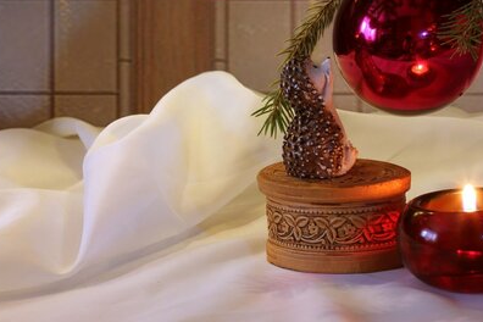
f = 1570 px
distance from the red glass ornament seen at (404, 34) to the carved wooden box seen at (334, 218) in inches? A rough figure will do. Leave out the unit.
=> 5
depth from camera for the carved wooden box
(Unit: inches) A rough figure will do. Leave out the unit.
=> 36
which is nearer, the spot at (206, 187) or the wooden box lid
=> wooden box lid
